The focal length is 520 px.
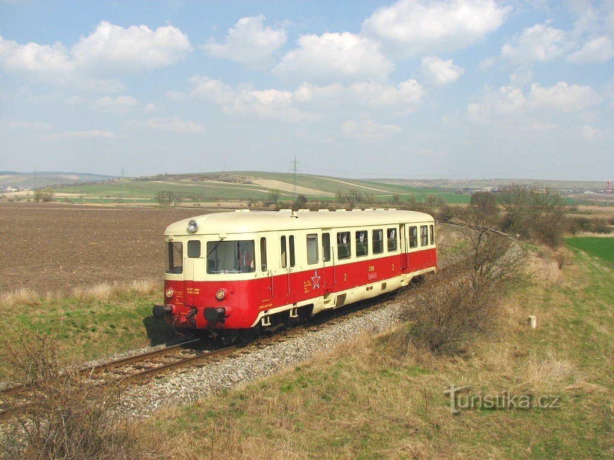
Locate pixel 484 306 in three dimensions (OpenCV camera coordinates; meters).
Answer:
(4.42, 1.91, 12.89)

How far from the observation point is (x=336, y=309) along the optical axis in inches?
656

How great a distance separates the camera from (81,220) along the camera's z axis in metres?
50.9

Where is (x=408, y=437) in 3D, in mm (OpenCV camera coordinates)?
(1414, 2908, 7262)

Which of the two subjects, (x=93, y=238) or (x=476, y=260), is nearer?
(x=476, y=260)

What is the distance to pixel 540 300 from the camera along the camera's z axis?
65.4ft

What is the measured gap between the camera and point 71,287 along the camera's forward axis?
56.6 feet

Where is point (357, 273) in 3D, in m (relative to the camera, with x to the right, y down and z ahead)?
(1.47, 1.28, 15.26)

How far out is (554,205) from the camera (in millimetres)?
46375

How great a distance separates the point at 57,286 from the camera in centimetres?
1739

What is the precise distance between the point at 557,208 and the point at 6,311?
1753 inches

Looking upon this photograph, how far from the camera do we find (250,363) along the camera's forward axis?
10891 mm

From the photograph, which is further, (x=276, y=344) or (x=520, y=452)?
(x=276, y=344)

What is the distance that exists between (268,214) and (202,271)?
2.45m

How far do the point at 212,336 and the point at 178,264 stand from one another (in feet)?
6.82

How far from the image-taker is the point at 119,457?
5.34m

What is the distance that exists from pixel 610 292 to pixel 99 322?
80.5ft

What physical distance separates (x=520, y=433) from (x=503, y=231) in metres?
40.6

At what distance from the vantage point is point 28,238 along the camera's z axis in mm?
32688

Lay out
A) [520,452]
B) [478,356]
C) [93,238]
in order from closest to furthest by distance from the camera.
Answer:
[520,452] < [478,356] < [93,238]

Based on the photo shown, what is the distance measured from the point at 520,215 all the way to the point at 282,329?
123 feet

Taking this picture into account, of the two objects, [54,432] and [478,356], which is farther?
[478,356]

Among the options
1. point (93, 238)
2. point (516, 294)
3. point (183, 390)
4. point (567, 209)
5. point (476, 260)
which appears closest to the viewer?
point (183, 390)
